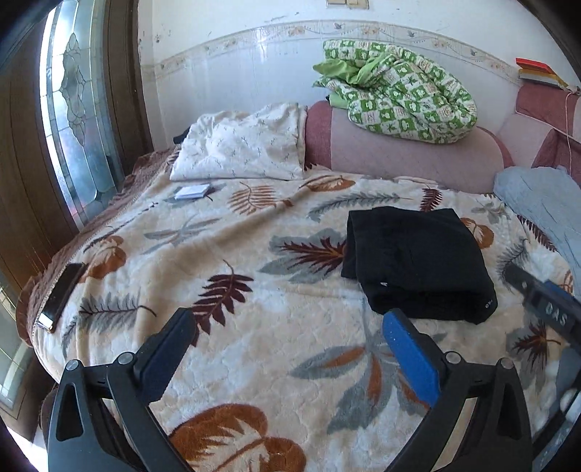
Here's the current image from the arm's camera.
<question>What's the camera's distance to the leaf-patterned blanket seen at (236, 345)? In inches, please. Roughly is fine. Reply in plain English.</question>
<answer>8 inches.</answer>
<question>Quick one: depth of the cream pillow seen at (240, 145)? In inches, please. Roughly is fine. Reply in plain English.</question>
<answer>22 inches or so.</answer>
<question>How do the spot at (362, 334) and the spot at (326, 182) compare, which is closer to the camera? Reply in plain English.</question>
<answer>Should be the spot at (362, 334).</answer>
<question>Which is further into the scene, the spot at (266, 197) or the spot at (383, 346)? Reply in plain English.</question>
<answer>The spot at (266, 197) is the more distant one.</answer>
<question>Give me the depth of the spot at (268, 275). In inches, please. Roughly is fine. Reply in plain English.</question>
<answer>About 11 inches from the camera.</answer>
<question>Along the viewing direction, how far away is the spot at (292, 137)? In inches, please. Roughly is fine. Reply in plain English.</question>
<answer>Estimated at 23 inches.</answer>
<question>What's the depth to the spot at (413, 191)? In inches, please. Roughly is fine. Reply in plain English.</question>
<answer>I'd estimate 20 inches.</answer>
